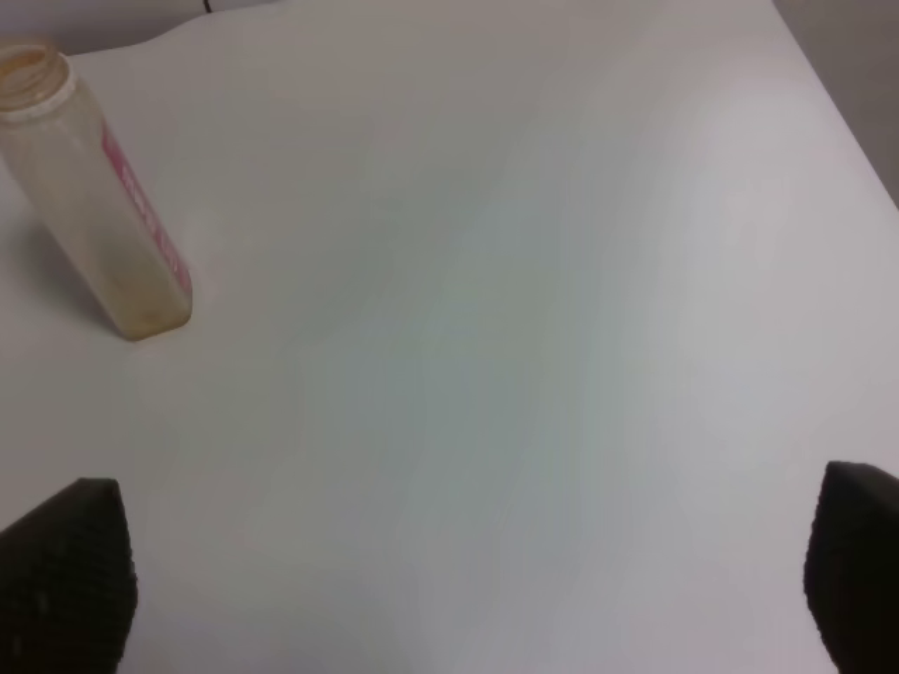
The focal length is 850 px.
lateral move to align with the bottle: Left 14.3 cm.
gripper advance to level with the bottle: 26.2 cm.
